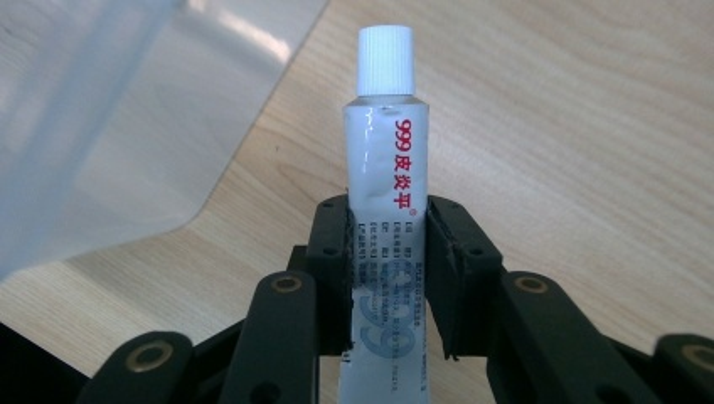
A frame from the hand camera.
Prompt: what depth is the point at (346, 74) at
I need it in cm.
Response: roughly 16.4 centimetres

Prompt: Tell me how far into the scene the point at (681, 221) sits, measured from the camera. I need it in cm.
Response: roughly 15.8 centimetres

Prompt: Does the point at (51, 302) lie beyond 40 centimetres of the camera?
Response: no

